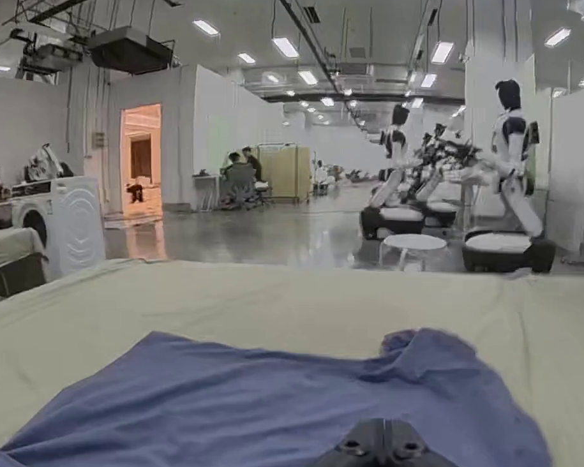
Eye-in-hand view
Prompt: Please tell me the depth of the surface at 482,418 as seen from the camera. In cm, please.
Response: 37.0 cm

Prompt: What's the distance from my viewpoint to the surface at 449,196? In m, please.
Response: 5.201 m

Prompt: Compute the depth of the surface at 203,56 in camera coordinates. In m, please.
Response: 8.647 m

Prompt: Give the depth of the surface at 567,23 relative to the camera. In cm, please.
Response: 574.8 cm

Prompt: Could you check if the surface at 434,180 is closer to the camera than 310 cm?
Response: No

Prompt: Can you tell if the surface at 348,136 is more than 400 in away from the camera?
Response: No

